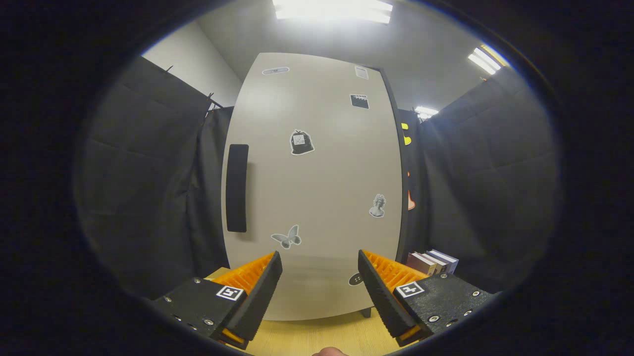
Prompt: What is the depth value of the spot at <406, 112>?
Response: The spot at <406, 112> sits about 119.6 centimeters away.

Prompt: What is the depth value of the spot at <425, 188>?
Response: The spot at <425, 188> sits about 105.2 centimeters away.

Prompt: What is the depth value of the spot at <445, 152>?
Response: The spot at <445, 152> sits about 94.5 centimeters away.

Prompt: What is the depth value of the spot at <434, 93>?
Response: The spot at <434, 93> sits about 202.2 centimeters away.

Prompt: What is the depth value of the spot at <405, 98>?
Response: The spot at <405, 98> sits about 234.4 centimeters away.

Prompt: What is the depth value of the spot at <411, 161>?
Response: The spot at <411, 161> sits about 109.7 centimeters away.

